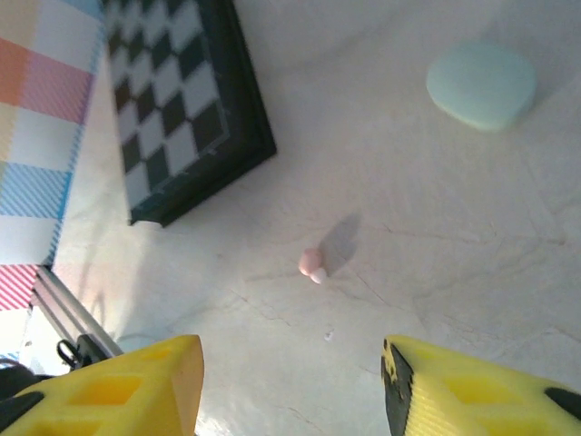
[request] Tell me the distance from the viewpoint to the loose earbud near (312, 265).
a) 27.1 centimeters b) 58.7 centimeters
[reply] a
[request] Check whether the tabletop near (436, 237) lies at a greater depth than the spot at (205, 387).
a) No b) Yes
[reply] a
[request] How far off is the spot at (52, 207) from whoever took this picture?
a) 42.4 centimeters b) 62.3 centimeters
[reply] b
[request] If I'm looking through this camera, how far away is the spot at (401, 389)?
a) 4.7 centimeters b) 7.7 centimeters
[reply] b
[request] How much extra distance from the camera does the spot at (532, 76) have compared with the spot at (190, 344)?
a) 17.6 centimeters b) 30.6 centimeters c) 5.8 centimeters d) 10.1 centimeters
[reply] d
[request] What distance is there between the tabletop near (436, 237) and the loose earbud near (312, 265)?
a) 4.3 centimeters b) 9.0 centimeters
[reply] b
